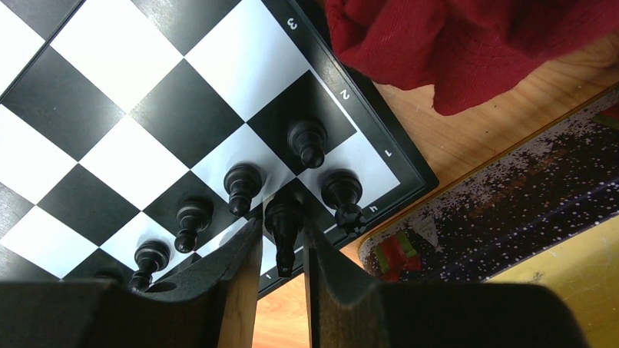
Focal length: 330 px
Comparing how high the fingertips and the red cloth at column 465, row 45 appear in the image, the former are lower.
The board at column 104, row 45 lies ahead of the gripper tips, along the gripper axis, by 2.6 cm.
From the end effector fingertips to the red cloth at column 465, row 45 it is 9.7 cm.
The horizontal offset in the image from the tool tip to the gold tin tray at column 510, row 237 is 8.8 cm to the right.
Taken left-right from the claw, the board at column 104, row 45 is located 6.0 cm to the left.
